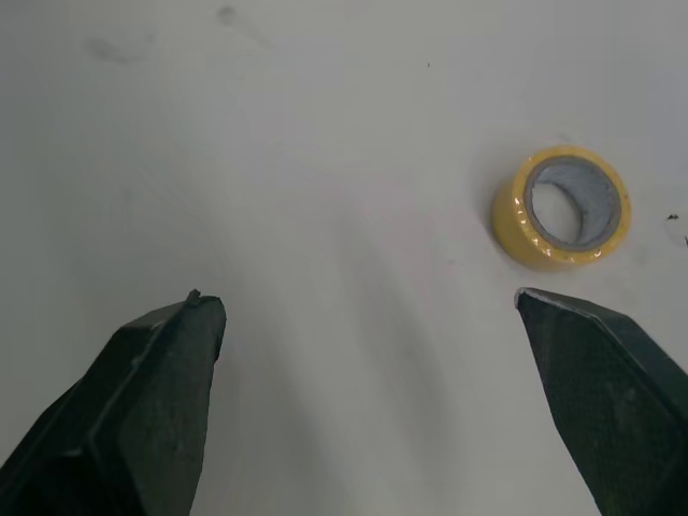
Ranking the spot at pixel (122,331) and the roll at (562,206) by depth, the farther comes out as the roll at (562,206).
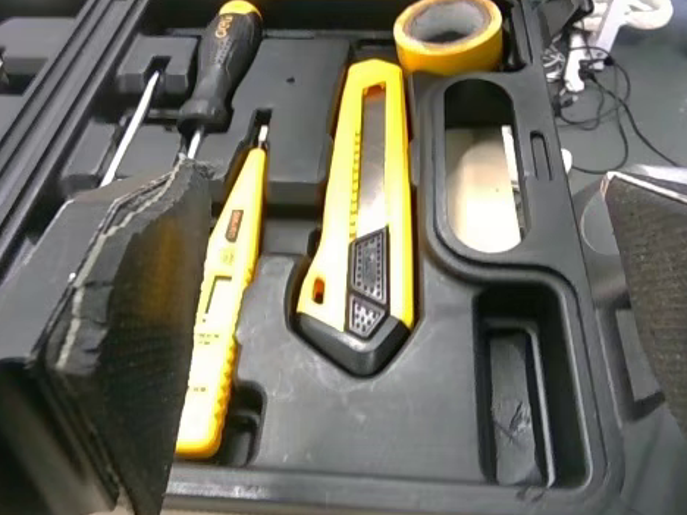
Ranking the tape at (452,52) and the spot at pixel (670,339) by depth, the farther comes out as the tape at (452,52).
